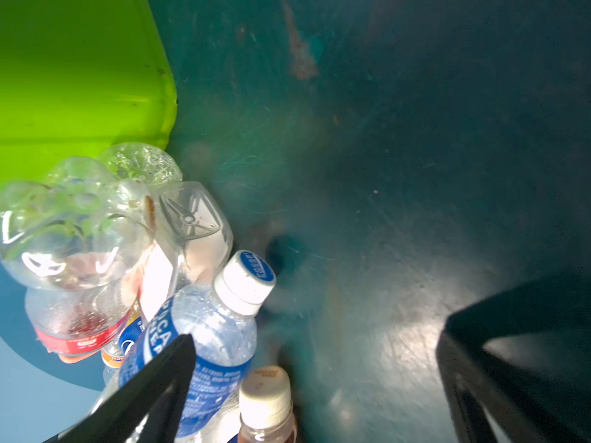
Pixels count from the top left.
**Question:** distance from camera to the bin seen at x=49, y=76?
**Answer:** 0.148 m

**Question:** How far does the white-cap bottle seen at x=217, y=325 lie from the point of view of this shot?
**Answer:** 0.141 m

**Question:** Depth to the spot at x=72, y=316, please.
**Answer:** 0.169 m

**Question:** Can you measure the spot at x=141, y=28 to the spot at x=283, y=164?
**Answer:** 0.166 m

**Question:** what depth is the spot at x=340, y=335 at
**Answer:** 0.133 m

